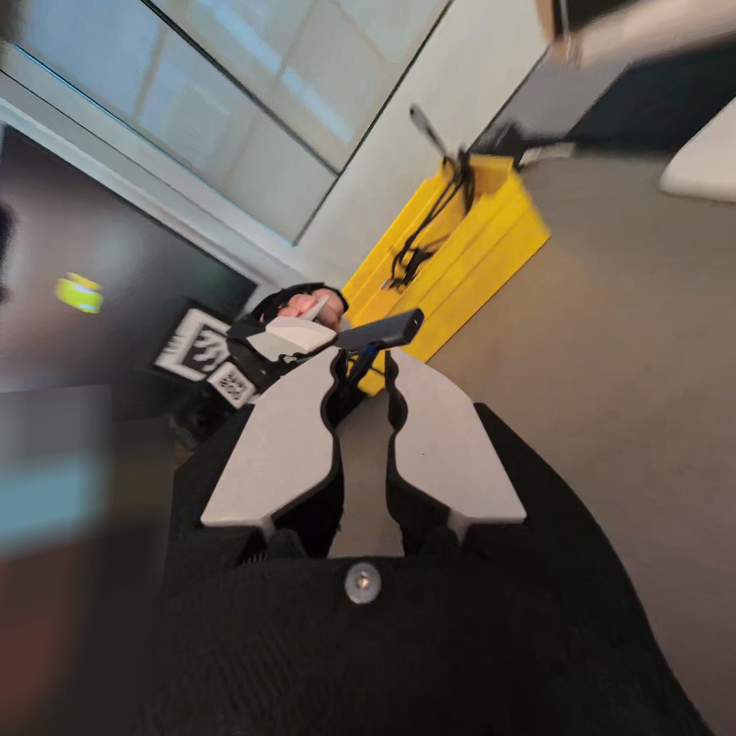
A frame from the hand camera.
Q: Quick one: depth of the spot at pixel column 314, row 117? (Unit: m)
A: 2.36 m.
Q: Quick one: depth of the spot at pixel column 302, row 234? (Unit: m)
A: 2.78 m.
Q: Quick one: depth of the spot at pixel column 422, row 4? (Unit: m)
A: 2.08 m.
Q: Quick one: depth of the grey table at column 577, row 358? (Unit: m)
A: 0.26 m.
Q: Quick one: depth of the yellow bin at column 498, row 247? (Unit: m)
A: 0.34 m.
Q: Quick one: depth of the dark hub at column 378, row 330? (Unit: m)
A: 0.16 m.
